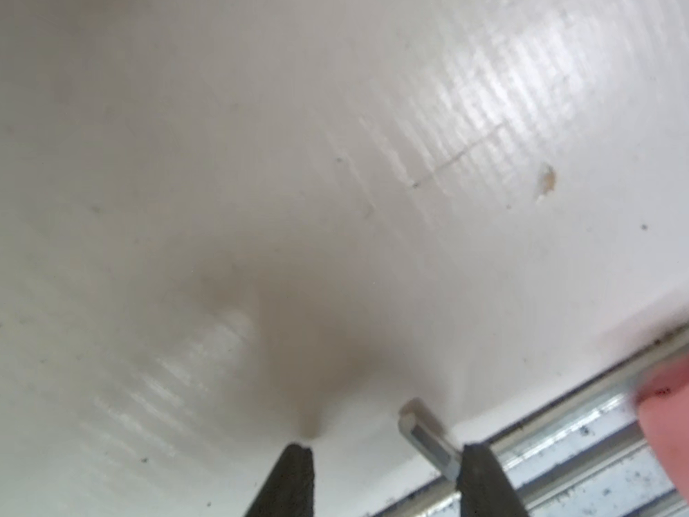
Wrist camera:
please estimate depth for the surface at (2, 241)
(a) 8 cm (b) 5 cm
a
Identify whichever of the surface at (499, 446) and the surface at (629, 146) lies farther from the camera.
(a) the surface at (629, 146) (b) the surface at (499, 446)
b
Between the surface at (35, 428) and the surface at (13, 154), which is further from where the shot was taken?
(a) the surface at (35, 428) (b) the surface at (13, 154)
a
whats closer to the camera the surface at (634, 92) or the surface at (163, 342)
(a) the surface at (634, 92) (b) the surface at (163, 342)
a
